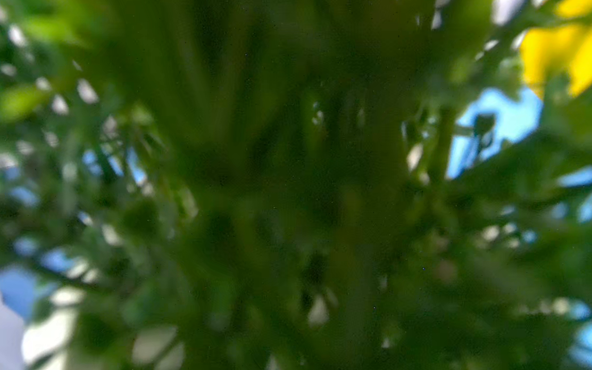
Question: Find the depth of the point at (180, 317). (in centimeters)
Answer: 5.8 cm.

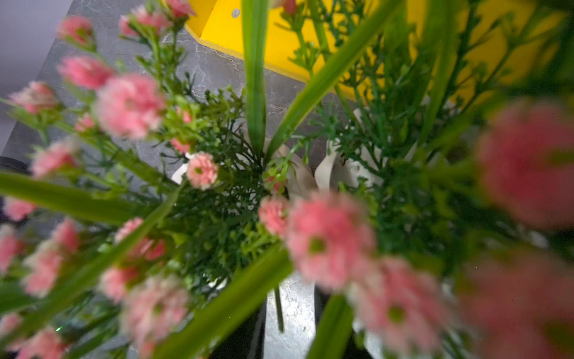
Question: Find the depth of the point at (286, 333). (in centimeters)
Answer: 16.9 cm.

